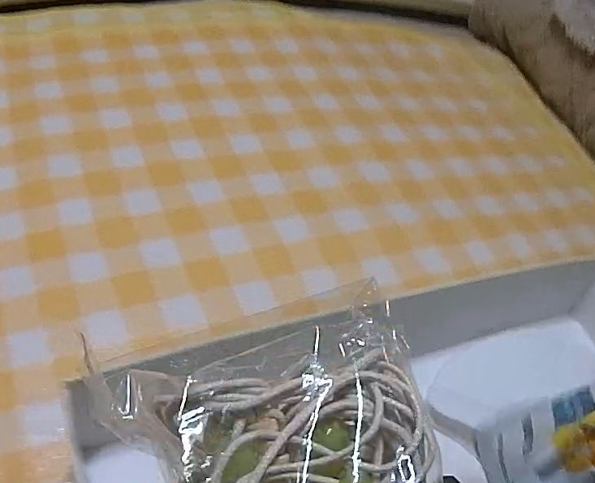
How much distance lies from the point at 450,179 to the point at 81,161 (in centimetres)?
25.1

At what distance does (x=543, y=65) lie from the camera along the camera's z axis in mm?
562

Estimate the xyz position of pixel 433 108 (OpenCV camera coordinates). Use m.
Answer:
(0.112, -0.114, 0.490)

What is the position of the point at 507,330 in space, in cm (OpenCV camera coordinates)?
(12.2, 5.0, 33.5)

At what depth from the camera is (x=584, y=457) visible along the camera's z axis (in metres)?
0.184

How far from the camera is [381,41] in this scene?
0.546m

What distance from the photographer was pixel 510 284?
30.9cm

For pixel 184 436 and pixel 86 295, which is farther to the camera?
pixel 86 295

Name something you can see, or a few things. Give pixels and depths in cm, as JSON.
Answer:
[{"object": "white box", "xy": [504, 306], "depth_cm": 32.0}]

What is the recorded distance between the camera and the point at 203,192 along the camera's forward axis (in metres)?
0.353

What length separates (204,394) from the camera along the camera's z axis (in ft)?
0.415

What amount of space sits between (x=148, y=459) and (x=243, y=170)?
196 mm

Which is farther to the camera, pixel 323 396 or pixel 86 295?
pixel 86 295

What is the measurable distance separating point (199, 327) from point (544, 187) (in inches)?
12.22

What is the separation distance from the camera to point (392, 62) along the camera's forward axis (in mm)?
524

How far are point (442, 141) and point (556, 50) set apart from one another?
198mm

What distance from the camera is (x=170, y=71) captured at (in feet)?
1.409

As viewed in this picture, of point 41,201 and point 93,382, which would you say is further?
point 41,201
